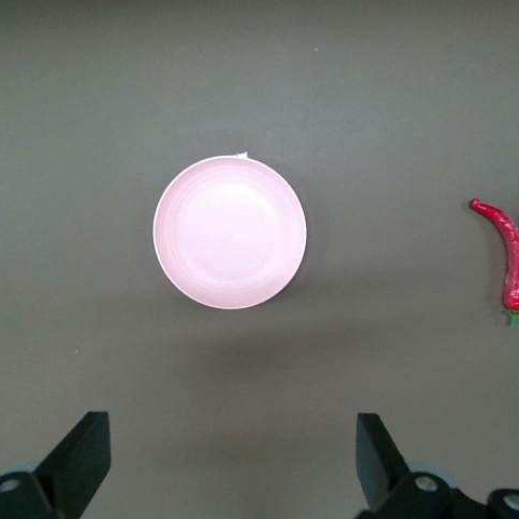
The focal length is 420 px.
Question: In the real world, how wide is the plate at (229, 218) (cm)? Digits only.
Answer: 19.6

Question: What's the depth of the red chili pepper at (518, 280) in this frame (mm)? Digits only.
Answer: 543

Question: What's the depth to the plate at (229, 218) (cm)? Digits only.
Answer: 55.0

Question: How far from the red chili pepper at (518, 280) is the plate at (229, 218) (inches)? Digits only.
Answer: 15.2

